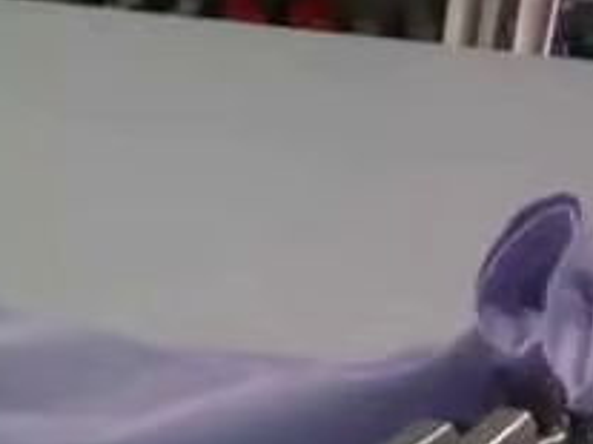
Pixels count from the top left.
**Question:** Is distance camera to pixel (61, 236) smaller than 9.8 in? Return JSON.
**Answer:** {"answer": false}

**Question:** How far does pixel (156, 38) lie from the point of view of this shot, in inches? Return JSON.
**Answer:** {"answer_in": 21.3}

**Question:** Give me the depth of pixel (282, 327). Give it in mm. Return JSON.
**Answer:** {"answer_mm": 338}

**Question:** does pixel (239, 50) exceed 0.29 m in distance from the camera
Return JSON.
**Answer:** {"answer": true}

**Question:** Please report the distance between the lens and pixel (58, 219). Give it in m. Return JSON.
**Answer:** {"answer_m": 0.387}

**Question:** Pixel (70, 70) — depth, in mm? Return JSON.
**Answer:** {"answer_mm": 499}

